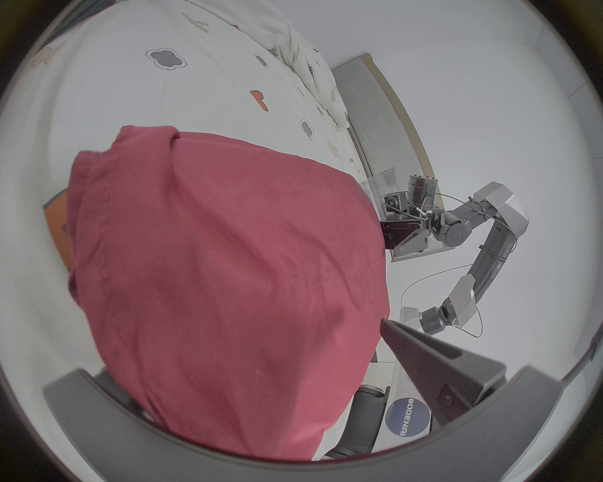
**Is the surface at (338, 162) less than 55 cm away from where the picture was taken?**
Yes.

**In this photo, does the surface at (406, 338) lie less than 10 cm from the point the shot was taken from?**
Yes.

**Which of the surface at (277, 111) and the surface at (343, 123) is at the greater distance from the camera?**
surface at (343, 123)

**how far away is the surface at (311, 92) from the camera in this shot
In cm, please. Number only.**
43.9

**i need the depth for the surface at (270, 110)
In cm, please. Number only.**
20.8

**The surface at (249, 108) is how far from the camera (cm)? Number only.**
16.7

